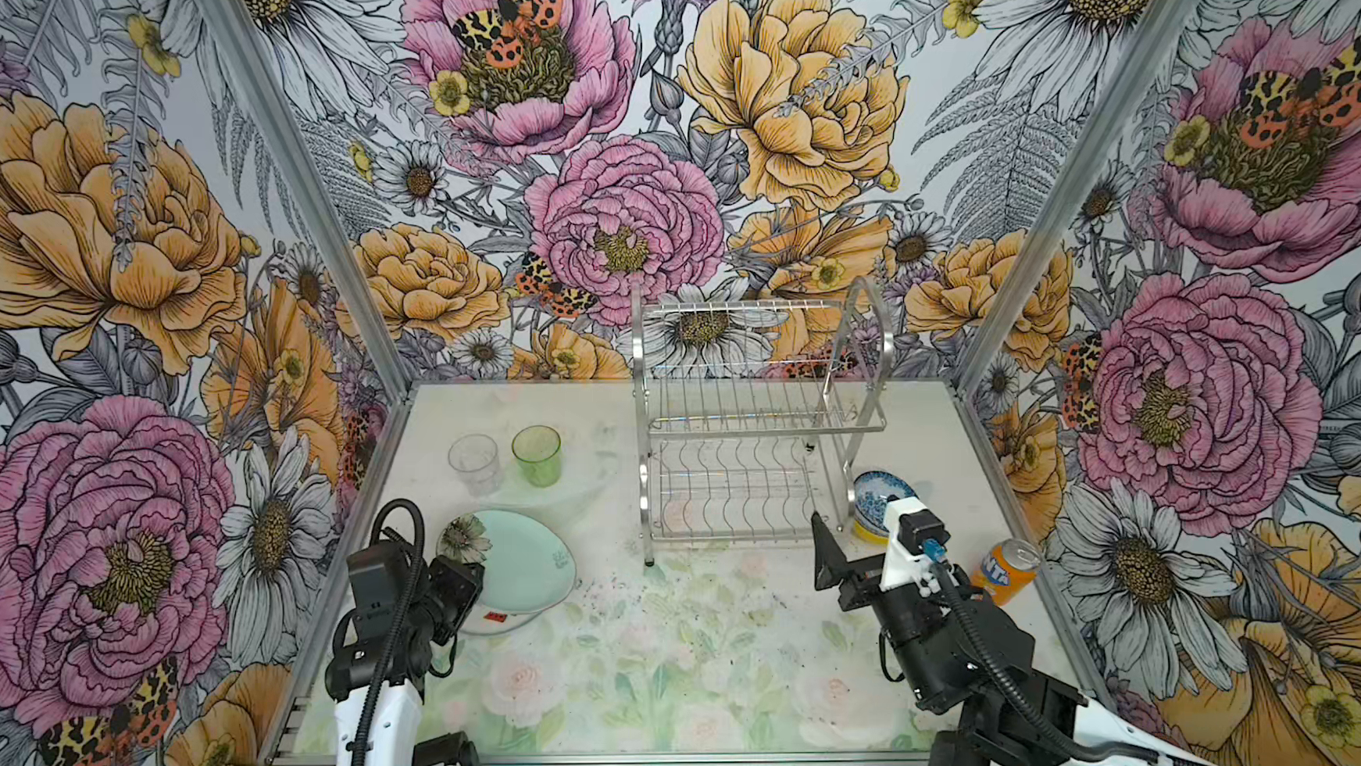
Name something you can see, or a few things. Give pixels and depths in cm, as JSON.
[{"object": "green glass jar", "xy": [533, 449], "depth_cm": 103.6}, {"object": "clear glass cup", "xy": [480, 467], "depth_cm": 100.1}]
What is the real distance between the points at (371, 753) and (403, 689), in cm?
5.8
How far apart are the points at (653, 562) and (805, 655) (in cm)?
27.2
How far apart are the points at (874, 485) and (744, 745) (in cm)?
46.3
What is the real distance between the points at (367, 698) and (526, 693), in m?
0.369
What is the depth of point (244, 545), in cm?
81.0
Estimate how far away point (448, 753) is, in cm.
66.0
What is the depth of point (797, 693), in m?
0.849
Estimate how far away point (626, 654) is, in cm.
87.5
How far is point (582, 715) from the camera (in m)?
0.839
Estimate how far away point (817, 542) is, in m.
0.649
